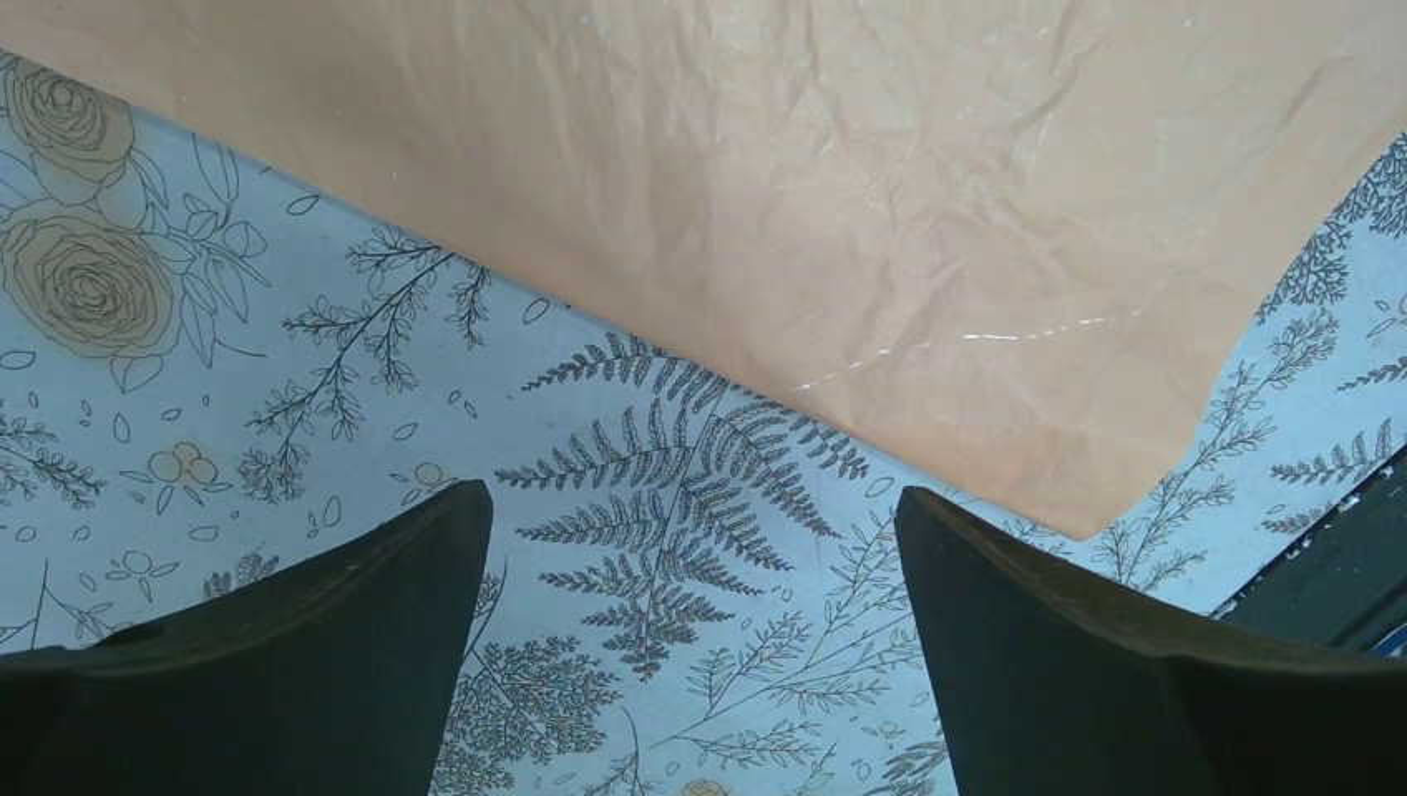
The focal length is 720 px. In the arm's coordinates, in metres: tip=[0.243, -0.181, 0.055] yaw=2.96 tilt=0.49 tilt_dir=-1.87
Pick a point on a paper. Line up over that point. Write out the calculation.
Paper: pixel (954, 211)
Where the gripper would land: (687, 406)
Offset right in the picture ≈ 0.067 m
Offset up in the picture ≈ 0.053 m
Picture right, in the arm's axes = (cos(yaw), sin(yaw)) = (cos(2.96), sin(2.96)) = (-0.984, 0.181)
Picture up, in the arm's axes = (-sin(yaw), cos(yaw)) = (-0.181, -0.984)
Move = offset right * picture right + offset up * picture up = 0.067 * (-0.984, 0.181) + 0.053 * (-0.181, -0.984) = (-0.076, -0.040) m
New position = tip + move = (0.243, -0.181) + (-0.076, -0.040) = (0.167, -0.221) m
Distance to move = sqrt((-0.076)^2 + (-0.040)^2) = 0.086 m
Lined up already (within 0.02 m)? 0.086 >= 0.02, so no
